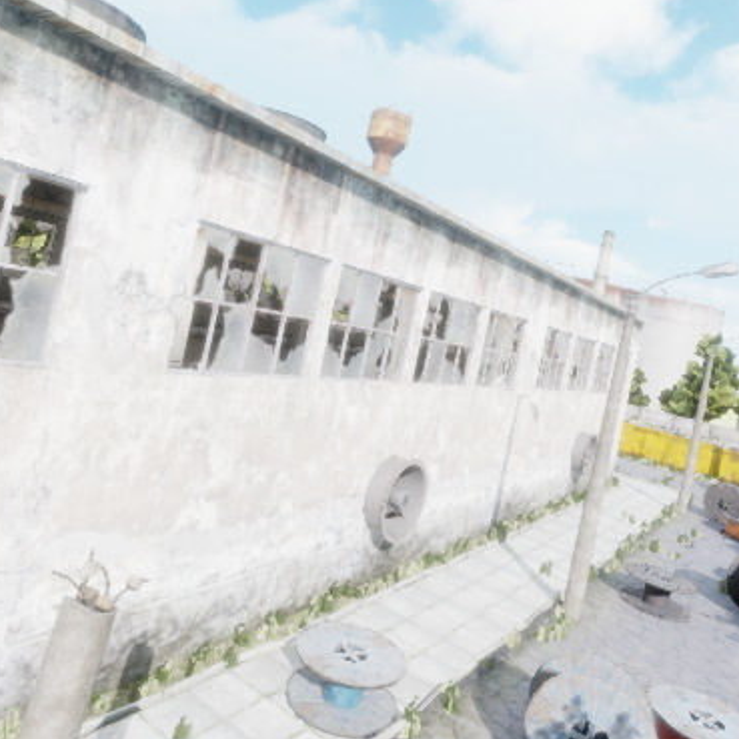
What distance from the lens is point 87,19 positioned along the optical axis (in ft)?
25.4

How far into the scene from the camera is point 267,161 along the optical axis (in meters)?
11.4

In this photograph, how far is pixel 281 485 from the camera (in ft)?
45.7

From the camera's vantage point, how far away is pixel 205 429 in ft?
38.6

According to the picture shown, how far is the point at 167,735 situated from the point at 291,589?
465cm

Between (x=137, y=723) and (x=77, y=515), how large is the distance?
11.5ft

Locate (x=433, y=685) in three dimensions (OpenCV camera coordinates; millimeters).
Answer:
(1295, 6253, 13765)

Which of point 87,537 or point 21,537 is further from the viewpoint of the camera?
point 87,537

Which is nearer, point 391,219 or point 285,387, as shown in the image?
point 285,387

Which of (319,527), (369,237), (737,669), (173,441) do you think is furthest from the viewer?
(737,669)

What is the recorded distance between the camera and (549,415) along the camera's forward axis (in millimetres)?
27892

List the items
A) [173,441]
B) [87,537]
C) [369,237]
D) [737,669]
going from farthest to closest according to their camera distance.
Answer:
[737,669]
[369,237]
[173,441]
[87,537]

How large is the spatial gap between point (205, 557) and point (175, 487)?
5.97 feet

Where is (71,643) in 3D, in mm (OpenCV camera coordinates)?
(-2065, 1860, 4709)

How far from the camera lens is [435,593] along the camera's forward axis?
59.8ft

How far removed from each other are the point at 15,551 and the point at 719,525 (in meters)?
34.6

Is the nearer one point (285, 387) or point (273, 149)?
point (273, 149)

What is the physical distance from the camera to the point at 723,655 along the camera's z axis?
60.1 ft

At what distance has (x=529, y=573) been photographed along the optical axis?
70.0 feet

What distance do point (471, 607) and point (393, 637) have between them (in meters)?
3.32

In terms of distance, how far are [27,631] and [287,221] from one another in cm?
782

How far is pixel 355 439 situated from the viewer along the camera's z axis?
1588cm

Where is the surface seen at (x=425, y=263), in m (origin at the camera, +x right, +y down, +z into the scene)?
(1.49, -2.88, 16.73)
